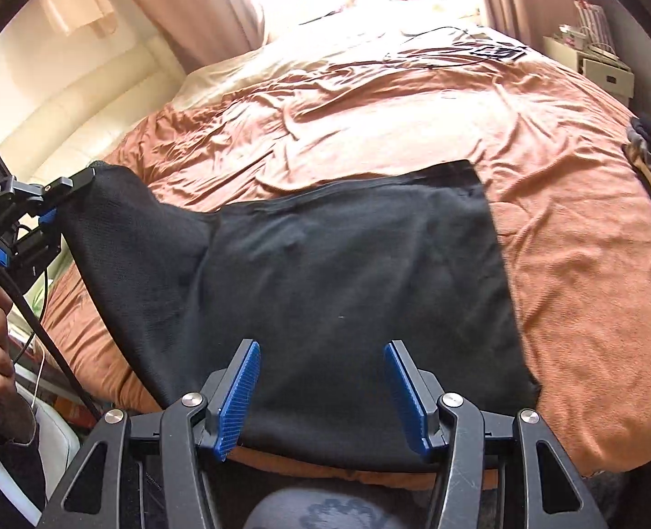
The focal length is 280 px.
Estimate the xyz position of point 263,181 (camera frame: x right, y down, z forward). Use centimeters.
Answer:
(-9.8, -13.3, 43.9)

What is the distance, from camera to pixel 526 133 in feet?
1.104

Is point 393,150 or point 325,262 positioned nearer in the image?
point 325,262

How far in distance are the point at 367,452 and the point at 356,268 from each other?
0.539ft

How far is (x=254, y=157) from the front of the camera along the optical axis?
52.8cm

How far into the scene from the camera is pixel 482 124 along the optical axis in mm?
379

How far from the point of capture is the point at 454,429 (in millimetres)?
63

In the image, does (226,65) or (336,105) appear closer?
(336,105)

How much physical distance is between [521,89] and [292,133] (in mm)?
509

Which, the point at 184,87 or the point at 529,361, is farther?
the point at 184,87

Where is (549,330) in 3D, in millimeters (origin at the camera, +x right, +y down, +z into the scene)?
(185, 53, 179)

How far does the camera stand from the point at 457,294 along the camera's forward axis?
224mm

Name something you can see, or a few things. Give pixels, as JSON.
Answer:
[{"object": "bed", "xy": [588, 285]}]

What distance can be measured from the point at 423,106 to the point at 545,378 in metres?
0.499

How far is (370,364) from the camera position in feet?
0.712

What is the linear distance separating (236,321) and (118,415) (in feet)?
0.664

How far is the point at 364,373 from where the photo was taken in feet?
0.703

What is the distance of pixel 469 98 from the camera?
1.455 feet
